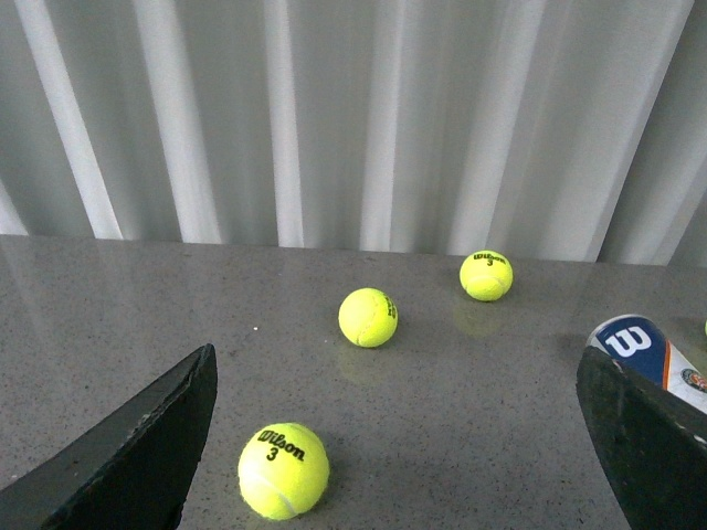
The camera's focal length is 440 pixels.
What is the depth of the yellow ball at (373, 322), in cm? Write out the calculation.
Real span ≈ 6.7 cm
Edges: (347, 296), (389, 338)
Span in pixels = √((389 - 347)² + (338 - 296)²) = 59 px
Depth = focal length × real span / span in pixels = 440 × 6.7 / 59 = 50.0 cm
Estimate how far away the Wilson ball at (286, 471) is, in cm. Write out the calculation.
Real span ≈ 6.7 cm
Edges: (238, 471), (328, 471)
Span in pixels = 328 - 238 = 90 px
Depth = focal length × real span / span in pixels = 440 × 6.7 / 90 = 32.8 cm
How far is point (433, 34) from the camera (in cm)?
54.8
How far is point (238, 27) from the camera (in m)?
0.552
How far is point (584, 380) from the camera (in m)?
0.097
